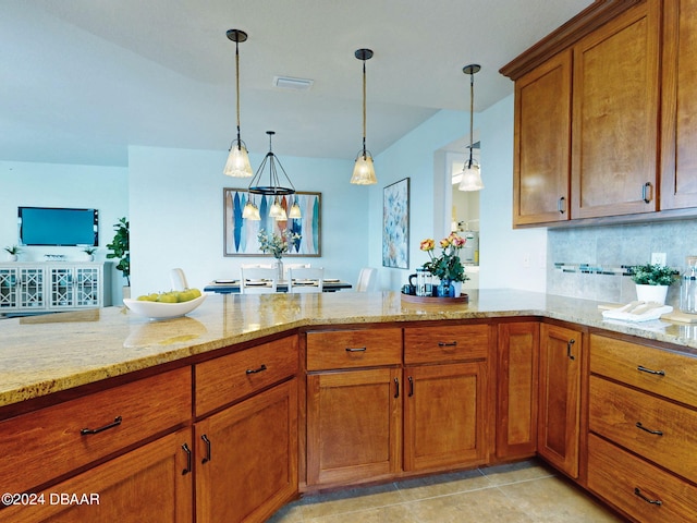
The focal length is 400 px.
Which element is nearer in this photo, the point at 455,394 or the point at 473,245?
the point at 455,394

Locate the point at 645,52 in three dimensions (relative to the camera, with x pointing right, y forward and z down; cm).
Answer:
(126, 169, -89)

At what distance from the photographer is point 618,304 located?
6.83 ft

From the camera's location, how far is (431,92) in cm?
274

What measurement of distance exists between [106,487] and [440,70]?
254 centimetres

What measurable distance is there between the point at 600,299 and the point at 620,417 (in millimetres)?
864

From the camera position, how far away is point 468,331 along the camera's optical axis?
6.36 feet

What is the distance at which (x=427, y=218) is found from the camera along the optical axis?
165 inches

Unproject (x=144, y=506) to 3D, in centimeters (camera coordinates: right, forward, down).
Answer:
(-59, 114, 70)

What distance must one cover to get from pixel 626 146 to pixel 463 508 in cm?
180

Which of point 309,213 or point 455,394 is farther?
point 309,213

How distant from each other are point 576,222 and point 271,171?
15.0ft

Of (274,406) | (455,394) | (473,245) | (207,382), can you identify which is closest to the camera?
(207,382)

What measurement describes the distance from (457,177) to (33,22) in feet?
18.3

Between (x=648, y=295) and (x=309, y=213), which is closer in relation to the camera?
(x=648, y=295)

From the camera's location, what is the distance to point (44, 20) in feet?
7.91

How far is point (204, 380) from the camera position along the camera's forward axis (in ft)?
4.29

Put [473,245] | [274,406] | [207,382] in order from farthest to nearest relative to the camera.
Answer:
1. [473,245]
2. [274,406]
3. [207,382]

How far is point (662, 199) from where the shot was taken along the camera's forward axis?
5.40ft

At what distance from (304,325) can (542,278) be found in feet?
5.76

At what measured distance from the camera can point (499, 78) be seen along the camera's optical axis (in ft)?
8.46

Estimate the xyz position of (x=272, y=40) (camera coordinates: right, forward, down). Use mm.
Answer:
(-404, 2119, -1176)

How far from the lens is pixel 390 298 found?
2432 millimetres
